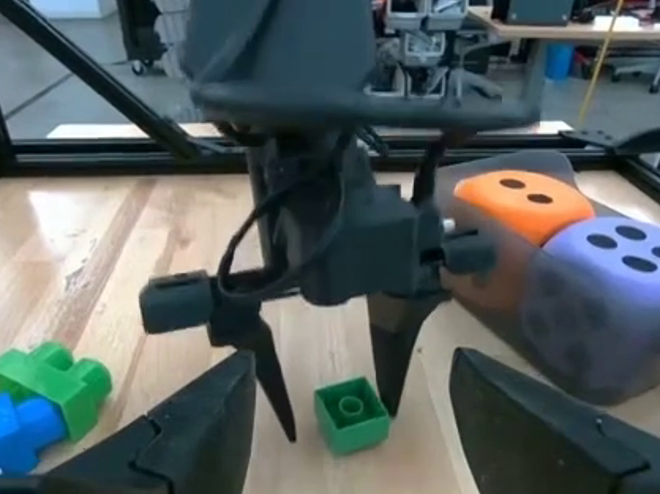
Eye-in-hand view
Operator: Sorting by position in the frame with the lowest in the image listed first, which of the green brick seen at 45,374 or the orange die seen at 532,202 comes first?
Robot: The green brick
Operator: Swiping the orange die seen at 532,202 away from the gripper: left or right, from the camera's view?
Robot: Right
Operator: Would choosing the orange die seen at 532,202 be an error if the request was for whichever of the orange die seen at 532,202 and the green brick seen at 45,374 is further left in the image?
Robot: Yes
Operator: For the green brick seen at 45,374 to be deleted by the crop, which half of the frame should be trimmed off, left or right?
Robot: Left
